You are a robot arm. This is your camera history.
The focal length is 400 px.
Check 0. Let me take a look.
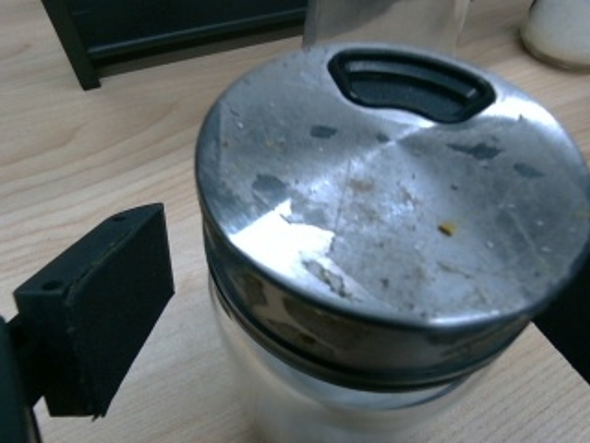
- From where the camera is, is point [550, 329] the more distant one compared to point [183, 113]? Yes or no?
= No
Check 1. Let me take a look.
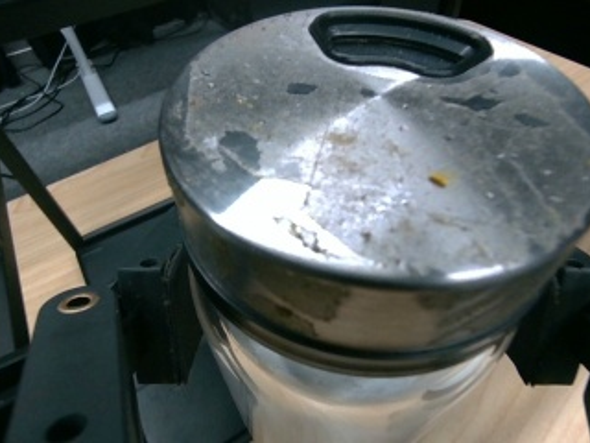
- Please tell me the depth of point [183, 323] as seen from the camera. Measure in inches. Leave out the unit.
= 3.3
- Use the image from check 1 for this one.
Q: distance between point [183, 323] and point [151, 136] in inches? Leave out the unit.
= 63.1
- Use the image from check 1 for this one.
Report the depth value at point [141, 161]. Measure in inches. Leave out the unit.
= 15.2
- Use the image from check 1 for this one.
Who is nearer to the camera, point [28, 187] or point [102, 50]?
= point [28, 187]
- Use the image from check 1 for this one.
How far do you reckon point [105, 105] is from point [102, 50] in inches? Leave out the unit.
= 21.6
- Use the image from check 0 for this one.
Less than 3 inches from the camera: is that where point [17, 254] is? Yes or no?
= No
